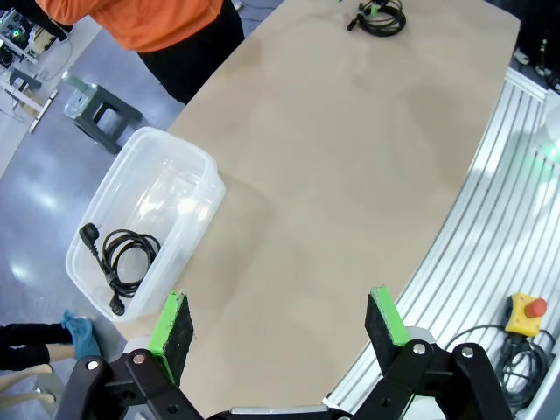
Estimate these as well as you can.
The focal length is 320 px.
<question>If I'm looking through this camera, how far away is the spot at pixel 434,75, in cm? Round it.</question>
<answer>Approximately 57 cm.</answer>
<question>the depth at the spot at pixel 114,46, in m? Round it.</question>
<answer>Approximately 2.37 m.</answer>
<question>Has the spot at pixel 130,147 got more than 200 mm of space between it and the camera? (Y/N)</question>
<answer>Y.</answer>
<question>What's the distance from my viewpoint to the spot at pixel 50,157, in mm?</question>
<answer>Approximately 2150 mm.</answer>
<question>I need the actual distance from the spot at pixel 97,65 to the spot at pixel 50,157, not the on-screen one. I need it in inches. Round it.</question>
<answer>Approximately 37 in.</answer>
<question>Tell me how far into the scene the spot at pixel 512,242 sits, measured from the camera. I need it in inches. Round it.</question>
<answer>Approximately 23 in.</answer>
